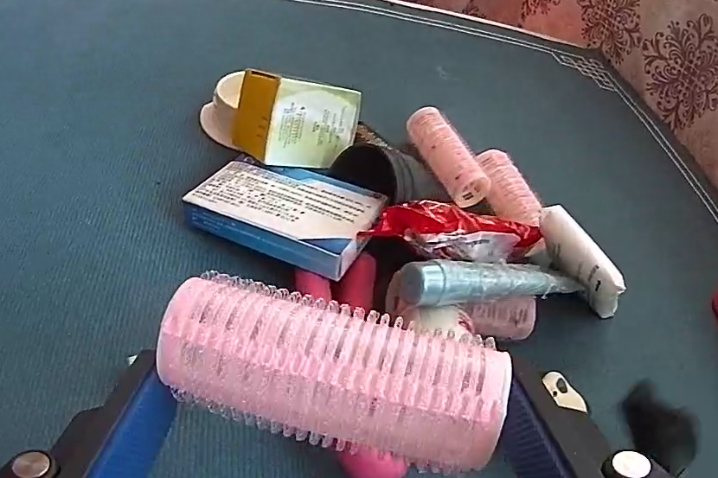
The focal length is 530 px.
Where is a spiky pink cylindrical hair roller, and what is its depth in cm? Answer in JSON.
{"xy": [335, 372], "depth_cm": 9.4}
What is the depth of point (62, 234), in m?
0.237
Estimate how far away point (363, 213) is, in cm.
24.7
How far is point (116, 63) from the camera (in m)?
0.353
